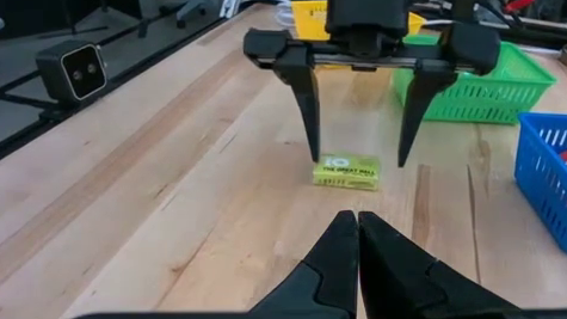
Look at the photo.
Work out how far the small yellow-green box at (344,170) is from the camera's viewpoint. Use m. Roughly 0.310 m
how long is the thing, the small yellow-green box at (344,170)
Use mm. Roughly 51 mm
